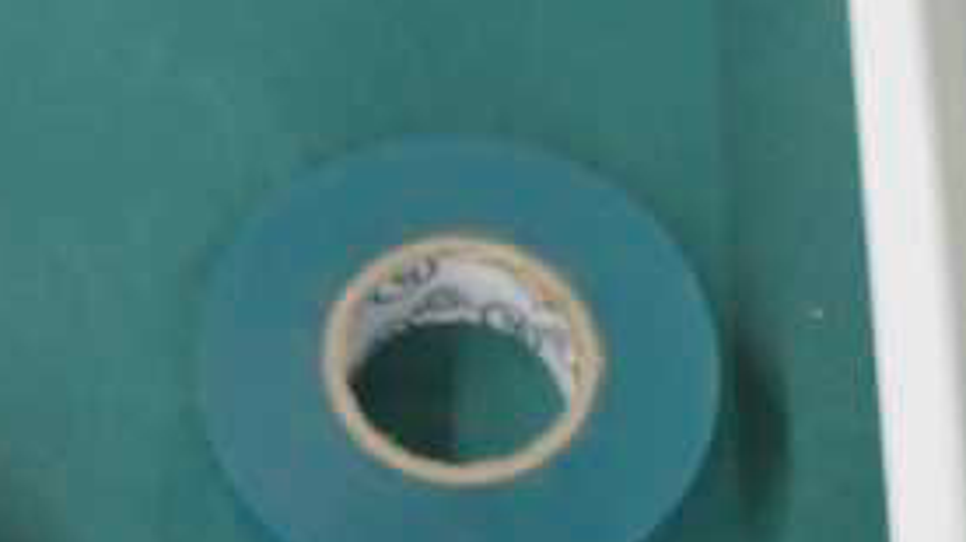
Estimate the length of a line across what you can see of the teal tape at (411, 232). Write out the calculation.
Actual span: about 6.9 cm
Edge pixels: (201, 391), (715, 391)
Span in the image = 715 - 201 = 514 px
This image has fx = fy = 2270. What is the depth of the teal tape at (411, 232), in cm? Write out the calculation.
Distance from the camera = focal length * actual span / span in the image = 2270 * 6.9 / 514 = 30.5 cm
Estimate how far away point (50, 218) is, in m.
0.33
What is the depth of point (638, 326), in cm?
30.9
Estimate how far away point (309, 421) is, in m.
0.30
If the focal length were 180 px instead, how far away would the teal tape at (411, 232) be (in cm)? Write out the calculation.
Distance from the camera = focal length * actual span / span in the image = 180 * 6.9 / 514 = 2.4 cm
